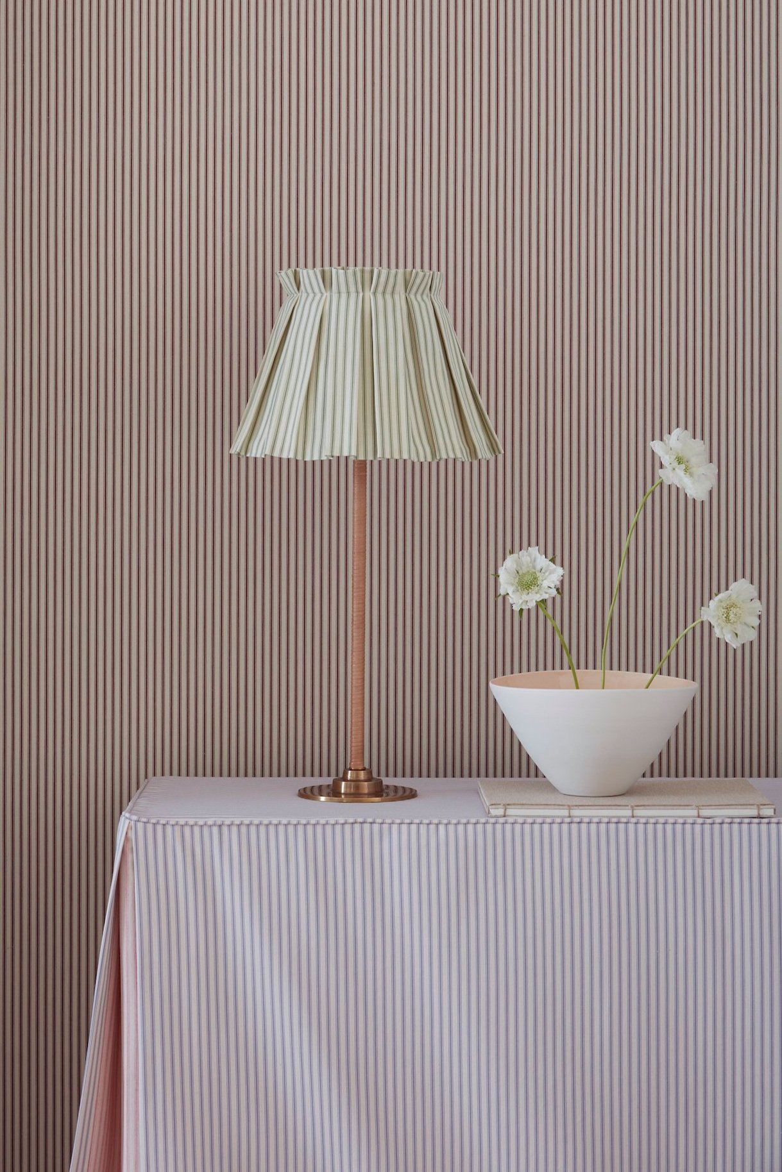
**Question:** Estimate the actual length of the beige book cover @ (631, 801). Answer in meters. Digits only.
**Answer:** 0.26

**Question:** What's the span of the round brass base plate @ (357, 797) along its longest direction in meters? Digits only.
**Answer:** 0.11

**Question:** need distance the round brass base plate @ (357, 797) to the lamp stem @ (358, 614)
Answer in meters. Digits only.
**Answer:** 0.17

